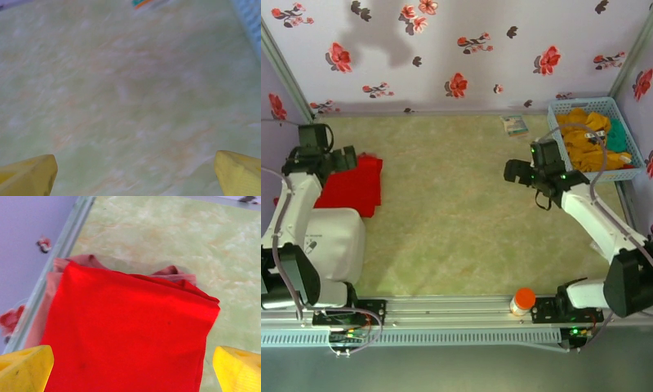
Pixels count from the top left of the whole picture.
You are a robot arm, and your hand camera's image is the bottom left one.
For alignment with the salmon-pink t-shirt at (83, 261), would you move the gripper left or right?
left
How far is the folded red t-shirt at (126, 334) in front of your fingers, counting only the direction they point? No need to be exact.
Approximately 11 centimeters.
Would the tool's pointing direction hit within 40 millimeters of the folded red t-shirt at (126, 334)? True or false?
false
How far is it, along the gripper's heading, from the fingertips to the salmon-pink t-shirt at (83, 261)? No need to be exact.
The salmon-pink t-shirt at (83, 261) is 24 centimeters ahead.
